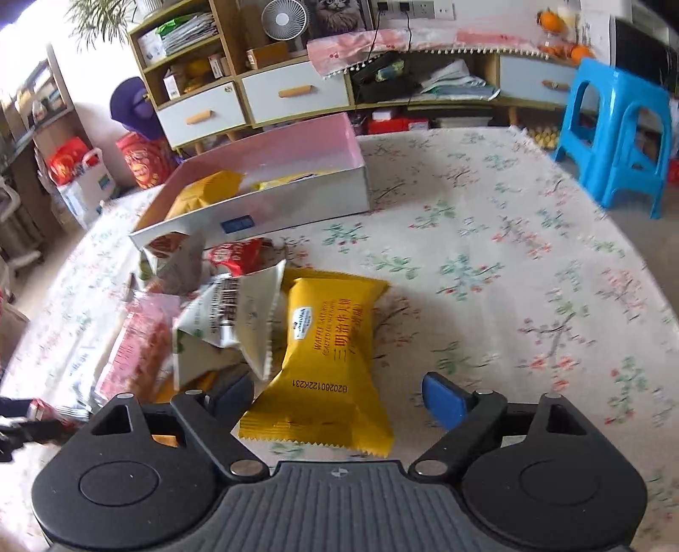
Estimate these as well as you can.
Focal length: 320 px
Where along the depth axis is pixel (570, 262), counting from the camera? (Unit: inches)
8.1 inches.
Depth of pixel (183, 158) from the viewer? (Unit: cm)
119.2 centimeters.
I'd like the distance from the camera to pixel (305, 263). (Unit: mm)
254 millimeters.
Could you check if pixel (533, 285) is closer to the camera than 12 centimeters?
No.
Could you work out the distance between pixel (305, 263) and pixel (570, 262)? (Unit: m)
0.220 meters.
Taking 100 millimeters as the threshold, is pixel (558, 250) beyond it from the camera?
Yes.
